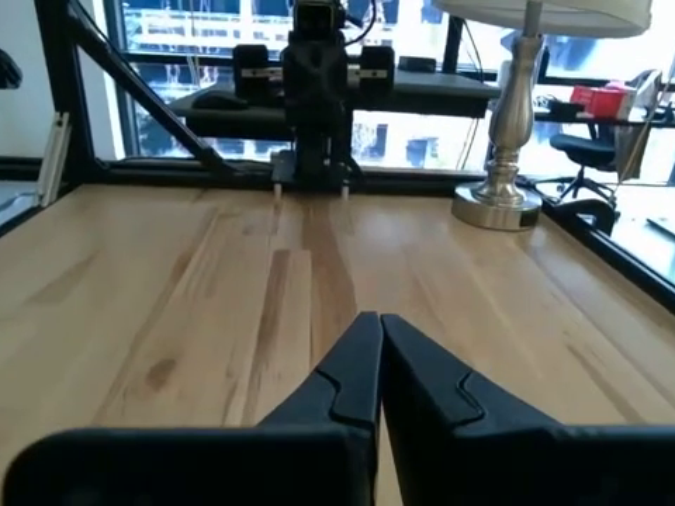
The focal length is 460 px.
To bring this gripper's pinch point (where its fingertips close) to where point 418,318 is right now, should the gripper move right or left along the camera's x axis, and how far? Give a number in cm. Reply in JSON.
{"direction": "right", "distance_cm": 6.3}

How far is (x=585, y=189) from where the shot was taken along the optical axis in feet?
10.981

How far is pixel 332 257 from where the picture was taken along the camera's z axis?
0.520 m

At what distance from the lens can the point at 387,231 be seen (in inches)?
23.54

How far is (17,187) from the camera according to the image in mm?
710

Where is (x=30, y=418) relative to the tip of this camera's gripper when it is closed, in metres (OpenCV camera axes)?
(-0.204, 0.085, 0.176)

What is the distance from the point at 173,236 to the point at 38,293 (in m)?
0.161

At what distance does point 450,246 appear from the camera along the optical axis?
0.568 m

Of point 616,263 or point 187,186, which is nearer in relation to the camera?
point 616,263

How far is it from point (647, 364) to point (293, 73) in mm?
463

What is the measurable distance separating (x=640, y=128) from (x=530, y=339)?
291.1 centimetres

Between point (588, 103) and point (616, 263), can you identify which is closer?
point (616, 263)

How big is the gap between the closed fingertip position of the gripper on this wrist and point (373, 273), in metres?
0.382

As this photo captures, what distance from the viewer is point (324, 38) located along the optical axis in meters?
0.545

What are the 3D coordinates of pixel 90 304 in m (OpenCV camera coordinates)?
(-0.220, 0.046, 0.406)

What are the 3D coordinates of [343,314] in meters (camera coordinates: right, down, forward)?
(0.006, 0.055, 0.415)

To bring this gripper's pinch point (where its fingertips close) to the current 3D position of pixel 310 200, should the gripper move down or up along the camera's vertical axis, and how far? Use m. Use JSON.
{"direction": "up", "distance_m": 0.098}

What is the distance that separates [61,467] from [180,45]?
386.7 centimetres

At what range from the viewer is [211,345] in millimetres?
364

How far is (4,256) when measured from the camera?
1.568 feet

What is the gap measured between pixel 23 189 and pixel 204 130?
0.399m

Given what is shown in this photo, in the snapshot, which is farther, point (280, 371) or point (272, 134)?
point (272, 134)

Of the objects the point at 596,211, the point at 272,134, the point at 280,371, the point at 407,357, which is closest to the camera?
the point at 407,357

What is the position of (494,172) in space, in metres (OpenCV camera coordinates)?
(0.223, -0.115, 0.645)

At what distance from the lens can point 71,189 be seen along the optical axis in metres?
0.678

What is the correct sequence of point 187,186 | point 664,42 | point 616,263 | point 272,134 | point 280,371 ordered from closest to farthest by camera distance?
1. point 280,371
2. point 616,263
3. point 187,186
4. point 272,134
5. point 664,42

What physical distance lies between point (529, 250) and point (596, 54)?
11.386 ft
